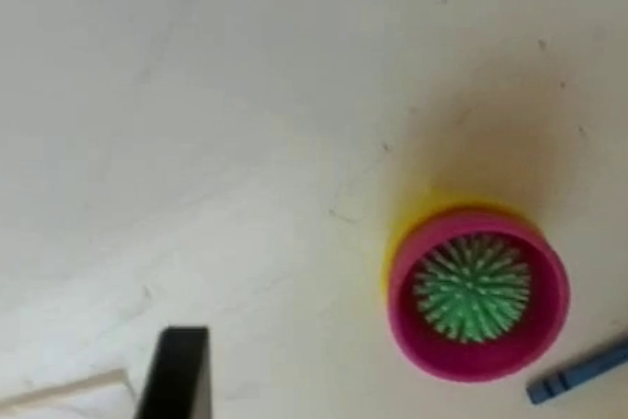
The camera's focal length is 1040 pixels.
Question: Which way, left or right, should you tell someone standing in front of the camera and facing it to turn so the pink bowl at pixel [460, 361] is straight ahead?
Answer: left

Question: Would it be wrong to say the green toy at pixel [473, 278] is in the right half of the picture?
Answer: no

